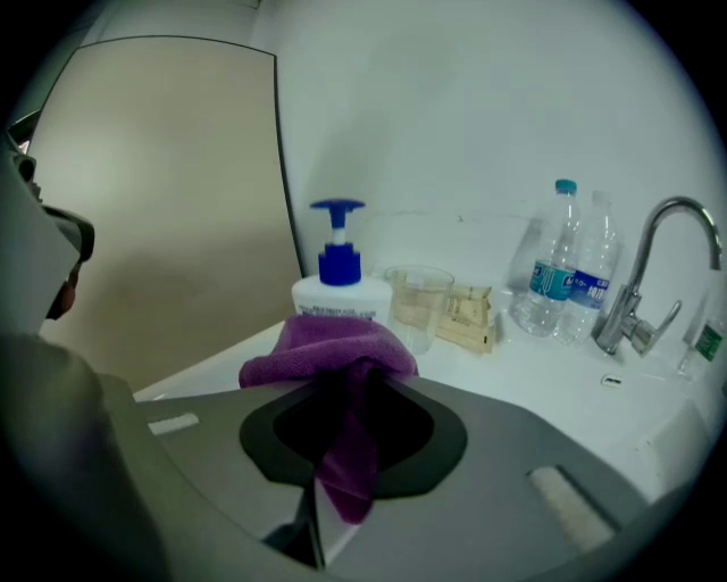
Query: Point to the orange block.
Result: Not in the image.
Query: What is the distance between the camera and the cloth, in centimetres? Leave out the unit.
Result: 9.4
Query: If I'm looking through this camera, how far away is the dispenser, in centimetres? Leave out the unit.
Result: 11.1
